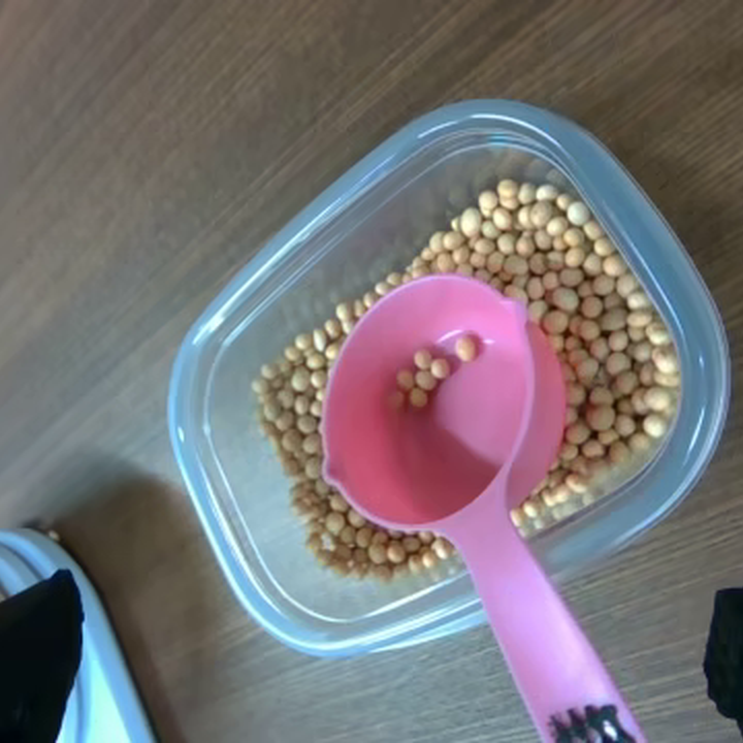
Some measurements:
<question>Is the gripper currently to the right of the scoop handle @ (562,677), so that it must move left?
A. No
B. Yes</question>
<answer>A</answer>
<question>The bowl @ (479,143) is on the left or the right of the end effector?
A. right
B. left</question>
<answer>A</answer>
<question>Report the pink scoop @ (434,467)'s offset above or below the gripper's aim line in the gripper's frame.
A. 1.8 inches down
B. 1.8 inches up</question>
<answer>A</answer>
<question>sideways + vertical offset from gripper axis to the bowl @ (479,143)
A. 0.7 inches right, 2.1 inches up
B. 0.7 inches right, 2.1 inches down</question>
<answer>A</answer>
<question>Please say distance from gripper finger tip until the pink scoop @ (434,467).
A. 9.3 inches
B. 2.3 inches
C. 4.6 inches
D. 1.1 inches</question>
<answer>C</answer>
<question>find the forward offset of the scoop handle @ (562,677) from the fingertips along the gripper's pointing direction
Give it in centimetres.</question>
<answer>3.3 centimetres</answer>
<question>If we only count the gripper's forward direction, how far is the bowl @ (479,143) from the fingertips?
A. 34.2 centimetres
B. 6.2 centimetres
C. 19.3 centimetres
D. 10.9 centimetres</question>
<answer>D</answer>
